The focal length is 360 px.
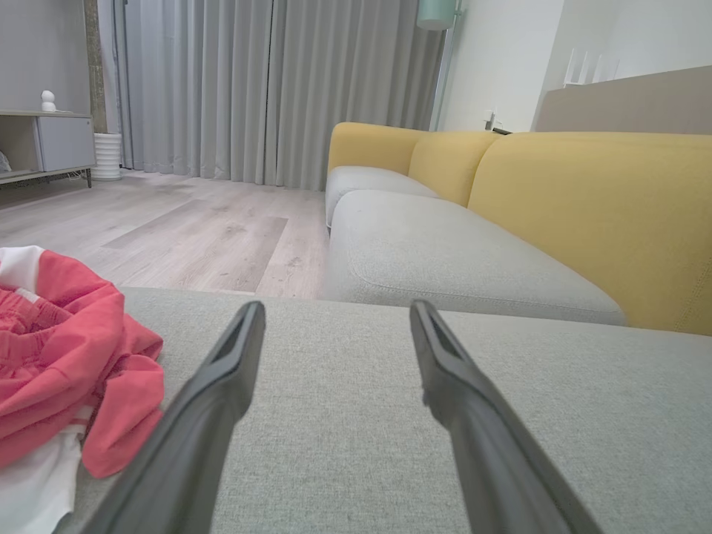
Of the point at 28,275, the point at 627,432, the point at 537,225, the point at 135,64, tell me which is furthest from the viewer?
the point at 135,64

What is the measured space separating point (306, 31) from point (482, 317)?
358.1cm

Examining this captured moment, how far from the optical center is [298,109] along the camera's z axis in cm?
345.7

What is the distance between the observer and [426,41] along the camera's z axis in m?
3.384

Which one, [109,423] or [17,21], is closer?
[109,423]

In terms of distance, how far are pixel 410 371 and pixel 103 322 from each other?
238 mm

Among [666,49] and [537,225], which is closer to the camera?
[537,225]

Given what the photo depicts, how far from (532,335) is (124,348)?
0.414m

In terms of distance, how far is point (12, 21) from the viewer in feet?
6.716

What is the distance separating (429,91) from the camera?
352.2cm

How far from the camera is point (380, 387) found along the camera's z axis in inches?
11.60

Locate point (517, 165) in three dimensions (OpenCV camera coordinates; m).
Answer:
(0.576, -0.365, 1.343)

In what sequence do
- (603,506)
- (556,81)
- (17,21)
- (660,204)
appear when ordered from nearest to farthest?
1. (603,506)
2. (660,204)
3. (556,81)
4. (17,21)

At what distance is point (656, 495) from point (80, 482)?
0.353 metres

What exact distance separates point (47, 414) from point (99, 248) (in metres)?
1.636

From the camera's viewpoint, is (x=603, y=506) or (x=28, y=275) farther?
(x=28, y=275)

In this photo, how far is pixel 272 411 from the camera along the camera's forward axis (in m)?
0.254

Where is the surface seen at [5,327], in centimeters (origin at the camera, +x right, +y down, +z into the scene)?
(-19.7, 3.4, 18.6)

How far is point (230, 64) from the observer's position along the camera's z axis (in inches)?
129.25

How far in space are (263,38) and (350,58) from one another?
0.793 meters

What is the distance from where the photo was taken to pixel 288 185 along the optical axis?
3669 mm

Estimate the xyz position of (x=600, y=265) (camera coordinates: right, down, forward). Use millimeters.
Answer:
(572, -4, 872)

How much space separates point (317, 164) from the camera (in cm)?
363.3
